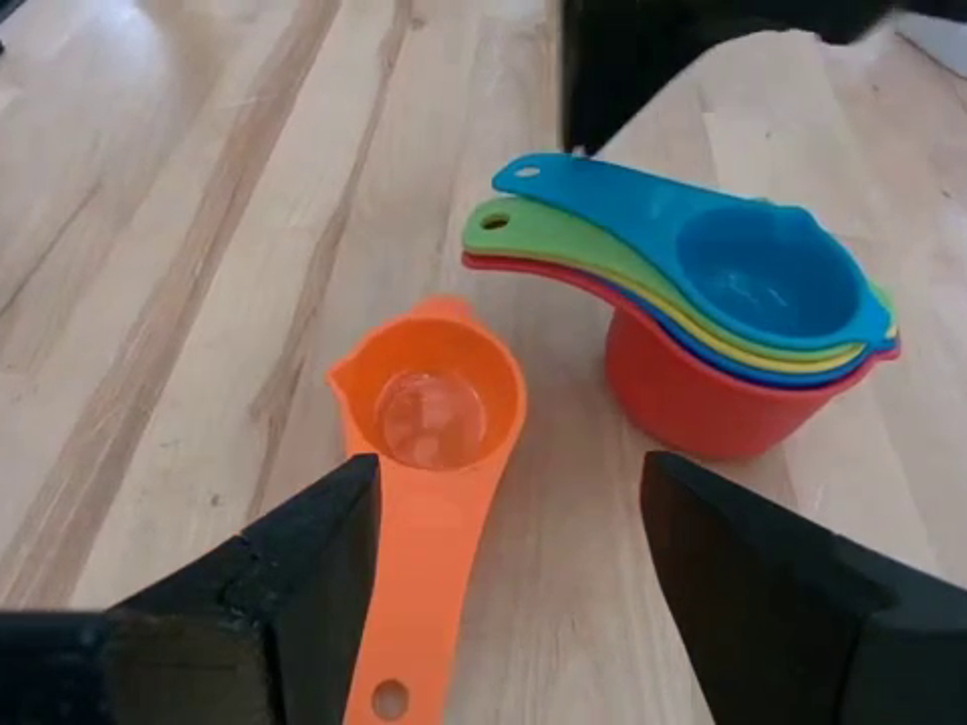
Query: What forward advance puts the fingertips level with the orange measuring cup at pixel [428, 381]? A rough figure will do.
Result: Measured along the approach axis, the fingertips are short of the orange measuring cup at pixel [428, 381] by 0.12 m.
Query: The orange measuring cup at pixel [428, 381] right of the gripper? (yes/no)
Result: No.
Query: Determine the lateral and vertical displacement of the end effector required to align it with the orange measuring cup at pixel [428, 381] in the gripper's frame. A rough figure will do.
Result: The sideways and vertical offset from the gripper's axis to the orange measuring cup at pixel [428, 381] is 0.02 m left and 0.03 m down.
